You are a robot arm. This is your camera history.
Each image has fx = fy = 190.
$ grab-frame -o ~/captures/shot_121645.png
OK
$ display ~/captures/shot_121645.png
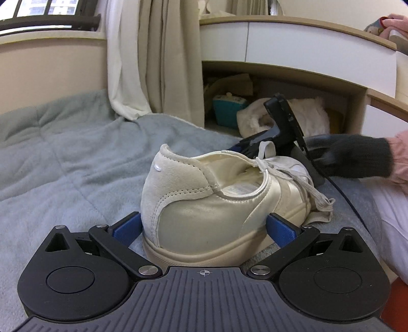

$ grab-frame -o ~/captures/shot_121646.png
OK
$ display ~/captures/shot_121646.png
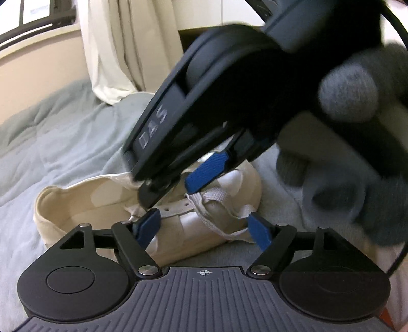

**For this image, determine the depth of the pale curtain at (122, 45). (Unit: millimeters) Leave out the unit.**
473

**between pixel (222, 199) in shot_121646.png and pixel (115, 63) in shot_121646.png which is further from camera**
pixel (115, 63) in shot_121646.png

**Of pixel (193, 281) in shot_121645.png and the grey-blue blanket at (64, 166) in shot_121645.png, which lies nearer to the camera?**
pixel (193, 281) in shot_121645.png

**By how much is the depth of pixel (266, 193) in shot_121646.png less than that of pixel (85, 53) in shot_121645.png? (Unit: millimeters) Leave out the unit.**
238

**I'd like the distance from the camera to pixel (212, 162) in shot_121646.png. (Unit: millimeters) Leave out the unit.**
164

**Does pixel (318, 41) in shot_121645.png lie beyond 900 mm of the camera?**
No.

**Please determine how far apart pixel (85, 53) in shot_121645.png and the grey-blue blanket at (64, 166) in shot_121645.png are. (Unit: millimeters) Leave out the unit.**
500

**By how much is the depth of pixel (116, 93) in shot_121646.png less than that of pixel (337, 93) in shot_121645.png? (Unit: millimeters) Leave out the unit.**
125

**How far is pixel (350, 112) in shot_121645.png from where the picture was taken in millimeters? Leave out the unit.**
596

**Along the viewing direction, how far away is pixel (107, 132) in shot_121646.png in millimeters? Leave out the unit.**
368

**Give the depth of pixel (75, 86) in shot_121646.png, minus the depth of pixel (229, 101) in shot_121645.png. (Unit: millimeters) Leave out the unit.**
-259

